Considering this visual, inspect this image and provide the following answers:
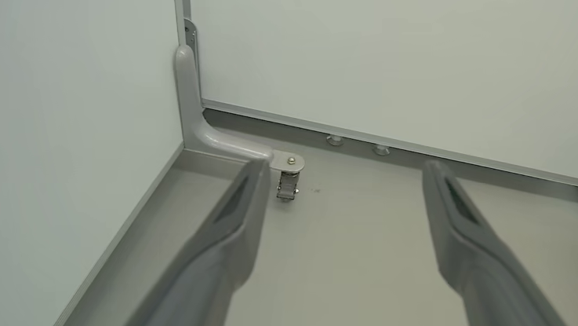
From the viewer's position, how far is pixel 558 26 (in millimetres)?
517

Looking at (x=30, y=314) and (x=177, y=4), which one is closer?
(x=30, y=314)

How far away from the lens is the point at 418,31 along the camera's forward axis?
56.3cm

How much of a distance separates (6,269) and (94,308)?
0.645 feet

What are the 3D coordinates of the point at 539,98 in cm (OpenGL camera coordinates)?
(41.7, 10.7, -59.5)

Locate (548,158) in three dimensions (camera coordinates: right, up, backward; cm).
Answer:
(48.3, 0.8, -66.6)

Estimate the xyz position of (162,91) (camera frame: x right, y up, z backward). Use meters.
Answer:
(-0.162, 0.093, -0.521)

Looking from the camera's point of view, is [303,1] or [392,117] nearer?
[303,1]

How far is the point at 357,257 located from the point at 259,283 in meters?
0.155

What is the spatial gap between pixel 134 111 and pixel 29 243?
177mm

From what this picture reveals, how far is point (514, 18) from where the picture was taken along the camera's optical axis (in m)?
0.524

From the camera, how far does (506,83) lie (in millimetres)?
590

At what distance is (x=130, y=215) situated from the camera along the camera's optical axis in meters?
0.511

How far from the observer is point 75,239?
413 mm

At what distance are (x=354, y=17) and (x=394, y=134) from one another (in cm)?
23.0

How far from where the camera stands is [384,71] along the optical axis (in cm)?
61.8

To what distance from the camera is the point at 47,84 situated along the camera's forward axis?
1.076 ft

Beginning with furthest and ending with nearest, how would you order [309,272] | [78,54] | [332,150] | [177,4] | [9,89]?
[332,150], [309,272], [177,4], [78,54], [9,89]

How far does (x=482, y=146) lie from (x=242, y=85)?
1.471ft

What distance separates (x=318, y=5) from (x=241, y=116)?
1.010 ft

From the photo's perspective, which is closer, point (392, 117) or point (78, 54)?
point (78, 54)

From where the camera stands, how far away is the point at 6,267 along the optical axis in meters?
0.332

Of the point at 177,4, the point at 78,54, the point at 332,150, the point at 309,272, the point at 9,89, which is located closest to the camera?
the point at 9,89
